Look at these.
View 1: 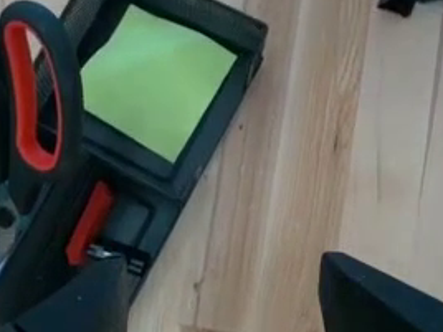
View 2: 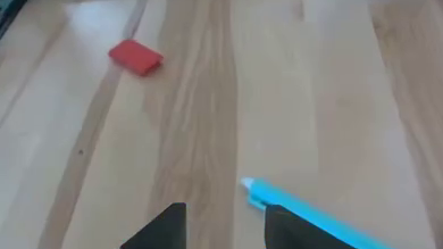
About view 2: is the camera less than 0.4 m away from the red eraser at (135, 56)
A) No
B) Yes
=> B) Yes
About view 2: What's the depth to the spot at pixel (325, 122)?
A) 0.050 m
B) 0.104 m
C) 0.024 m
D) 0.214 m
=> D) 0.214 m
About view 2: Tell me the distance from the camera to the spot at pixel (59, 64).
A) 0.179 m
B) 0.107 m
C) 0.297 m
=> C) 0.297 m
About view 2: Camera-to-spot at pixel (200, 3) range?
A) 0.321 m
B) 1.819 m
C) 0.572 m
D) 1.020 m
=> A) 0.321 m
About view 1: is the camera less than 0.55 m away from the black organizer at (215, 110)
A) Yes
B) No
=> A) Yes
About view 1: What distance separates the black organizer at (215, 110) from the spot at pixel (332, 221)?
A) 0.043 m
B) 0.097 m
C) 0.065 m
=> B) 0.097 m
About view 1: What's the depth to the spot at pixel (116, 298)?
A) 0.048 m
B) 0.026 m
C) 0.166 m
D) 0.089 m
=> D) 0.089 m
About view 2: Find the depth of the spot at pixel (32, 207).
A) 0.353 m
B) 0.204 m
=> B) 0.204 m
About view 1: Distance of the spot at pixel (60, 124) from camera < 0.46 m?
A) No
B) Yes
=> B) Yes
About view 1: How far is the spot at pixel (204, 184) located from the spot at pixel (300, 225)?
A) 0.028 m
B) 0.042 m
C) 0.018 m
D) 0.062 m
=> D) 0.062 m
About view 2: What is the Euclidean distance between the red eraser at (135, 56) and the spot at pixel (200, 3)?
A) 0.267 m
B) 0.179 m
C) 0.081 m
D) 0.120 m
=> C) 0.081 m
